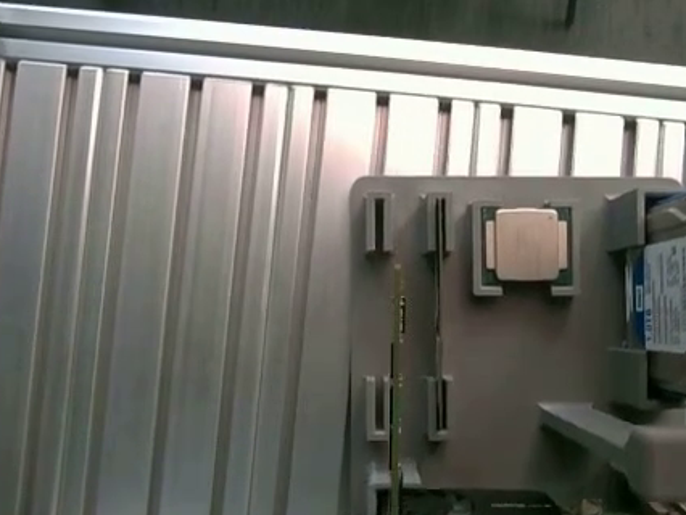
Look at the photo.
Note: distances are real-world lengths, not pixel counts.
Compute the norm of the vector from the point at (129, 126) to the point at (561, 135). Approximately 276 millimeters
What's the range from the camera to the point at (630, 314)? Approximately 376 millimeters
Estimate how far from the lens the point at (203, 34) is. Approximately 418 millimeters
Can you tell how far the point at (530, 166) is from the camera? Approximately 406 millimeters
